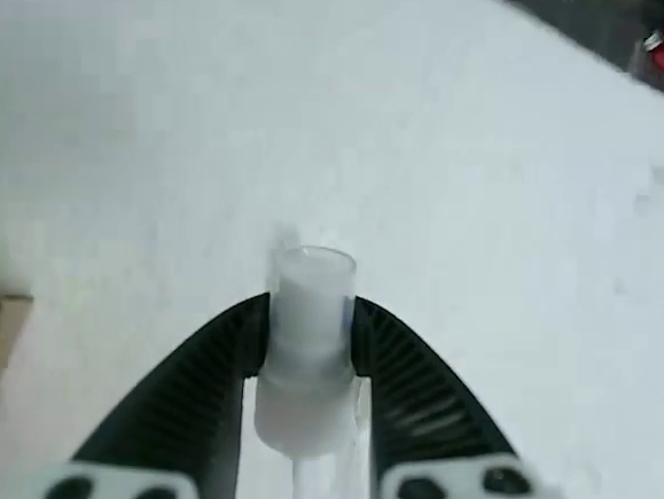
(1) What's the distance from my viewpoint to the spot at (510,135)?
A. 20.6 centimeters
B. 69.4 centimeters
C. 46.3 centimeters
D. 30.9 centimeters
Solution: D. 30.9 centimeters
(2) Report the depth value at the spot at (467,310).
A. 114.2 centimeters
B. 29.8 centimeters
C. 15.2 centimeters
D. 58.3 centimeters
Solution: B. 29.8 centimeters
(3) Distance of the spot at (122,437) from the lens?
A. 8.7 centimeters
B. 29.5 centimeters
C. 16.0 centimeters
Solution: A. 8.7 centimeters
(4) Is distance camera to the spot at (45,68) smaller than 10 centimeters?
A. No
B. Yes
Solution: A. No
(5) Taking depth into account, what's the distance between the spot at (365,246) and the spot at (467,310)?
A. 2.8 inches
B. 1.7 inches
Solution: A. 2.8 inches
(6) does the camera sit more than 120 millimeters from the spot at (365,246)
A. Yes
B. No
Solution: A. Yes
